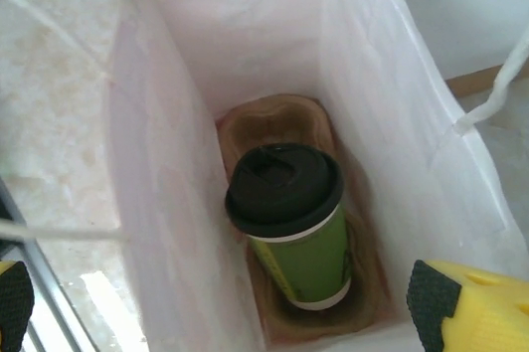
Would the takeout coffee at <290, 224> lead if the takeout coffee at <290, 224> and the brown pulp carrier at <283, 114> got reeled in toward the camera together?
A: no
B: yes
B
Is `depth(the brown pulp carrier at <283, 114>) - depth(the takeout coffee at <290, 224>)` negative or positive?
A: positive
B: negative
A
